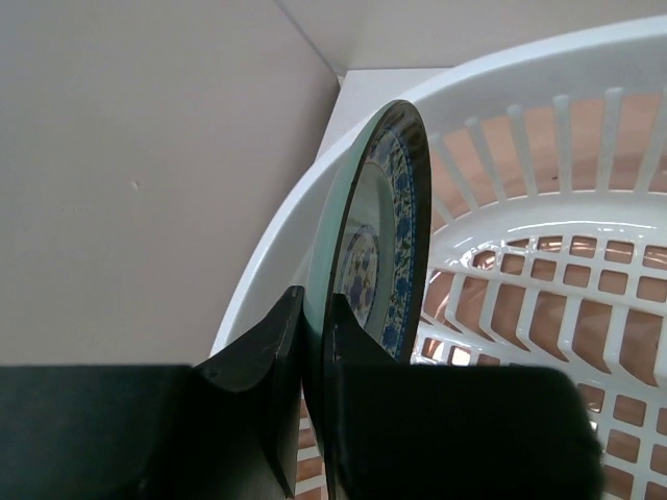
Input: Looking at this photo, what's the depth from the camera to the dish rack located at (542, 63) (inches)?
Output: 7.3 in, roughly.
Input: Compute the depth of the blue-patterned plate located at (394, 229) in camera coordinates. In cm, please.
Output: 20.7 cm from the camera.
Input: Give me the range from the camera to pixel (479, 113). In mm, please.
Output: About 217 mm.
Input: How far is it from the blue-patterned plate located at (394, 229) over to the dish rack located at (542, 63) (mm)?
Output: Close to 102 mm.
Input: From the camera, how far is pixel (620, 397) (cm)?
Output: About 25.8 cm from the camera.
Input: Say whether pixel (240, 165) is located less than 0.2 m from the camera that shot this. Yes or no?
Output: no
